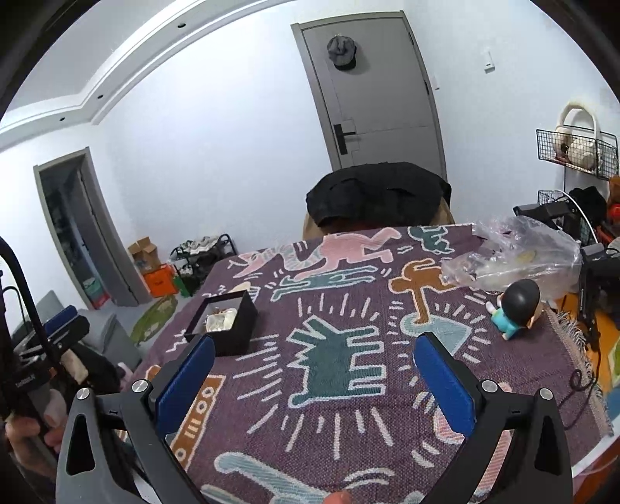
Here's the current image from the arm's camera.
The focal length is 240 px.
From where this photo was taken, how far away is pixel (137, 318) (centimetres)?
approximately 212.7 cm
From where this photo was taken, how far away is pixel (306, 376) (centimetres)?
approximately 31.2 cm
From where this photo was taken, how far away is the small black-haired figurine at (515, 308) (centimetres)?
approximately 22.2 cm
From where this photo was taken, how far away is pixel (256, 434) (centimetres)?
approximately 24.2 cm
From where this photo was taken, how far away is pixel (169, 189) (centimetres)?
approximately 187.7 cm
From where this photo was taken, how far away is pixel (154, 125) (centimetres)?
approximately 155.6 cm
